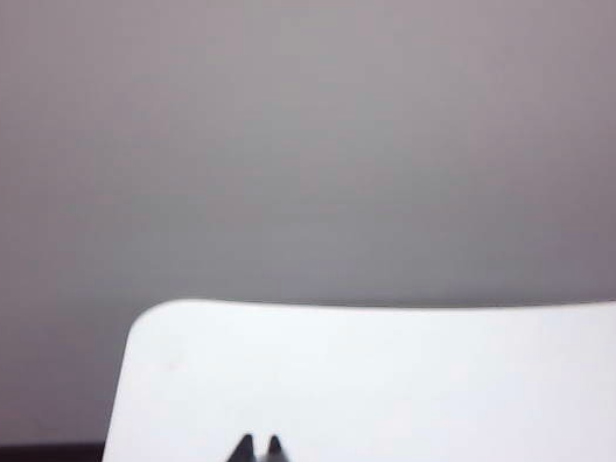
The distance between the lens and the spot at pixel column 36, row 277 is 851 mm.
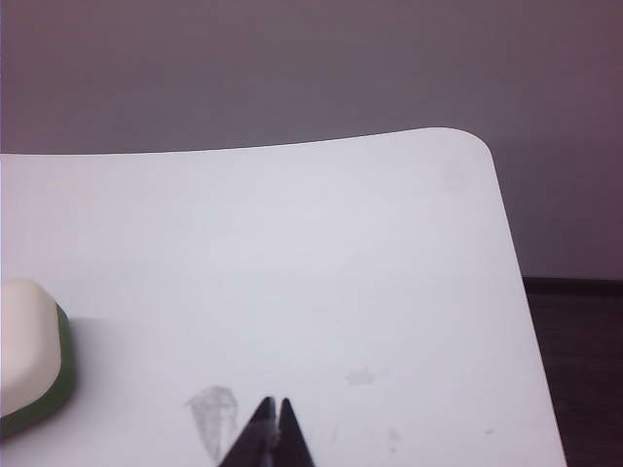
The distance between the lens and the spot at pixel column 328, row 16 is 667 mm.
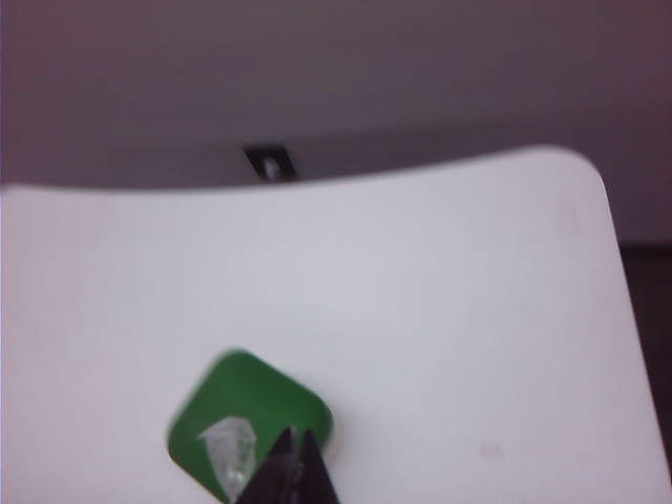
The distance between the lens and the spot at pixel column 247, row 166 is 1022 mm.
